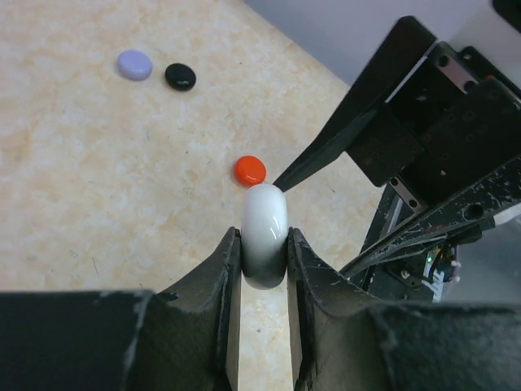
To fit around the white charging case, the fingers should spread 0.02 m.
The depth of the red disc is 0.47 m.
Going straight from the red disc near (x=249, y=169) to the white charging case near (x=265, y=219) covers 0.34 m.
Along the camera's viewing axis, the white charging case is 0.13 m out.
